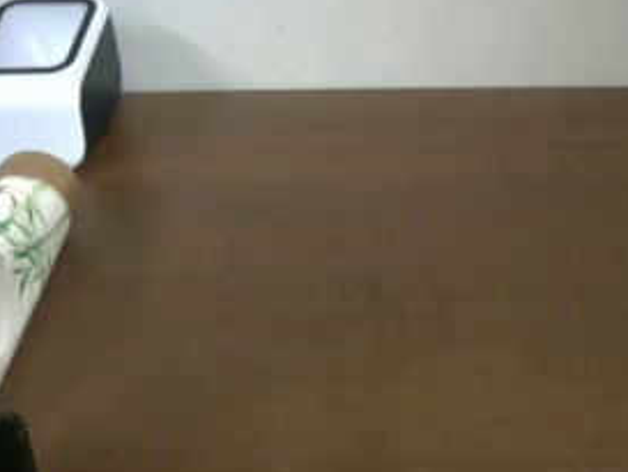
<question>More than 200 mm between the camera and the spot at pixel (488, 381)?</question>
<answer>yes</answer>
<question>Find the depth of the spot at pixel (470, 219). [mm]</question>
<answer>446 mm</answer>
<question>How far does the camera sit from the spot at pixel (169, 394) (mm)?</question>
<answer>348 mm</answer>
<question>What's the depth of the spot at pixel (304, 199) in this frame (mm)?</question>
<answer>480 mm</answer>
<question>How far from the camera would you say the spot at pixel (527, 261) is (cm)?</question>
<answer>40.8 cm</answer>
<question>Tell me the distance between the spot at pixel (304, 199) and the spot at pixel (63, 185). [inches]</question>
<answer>5.6 in</answer>
